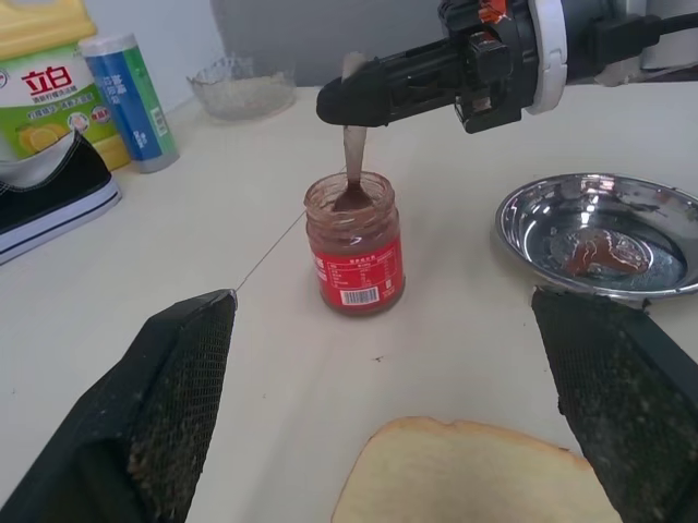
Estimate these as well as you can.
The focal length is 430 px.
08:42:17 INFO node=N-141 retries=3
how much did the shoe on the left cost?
can't tell from the photo
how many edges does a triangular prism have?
9 edges
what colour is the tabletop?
The tabletop is white.
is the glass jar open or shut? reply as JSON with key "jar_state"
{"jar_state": "open"}
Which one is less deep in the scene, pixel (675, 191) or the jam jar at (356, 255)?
the jam jar at (356, 255)
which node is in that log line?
N-141
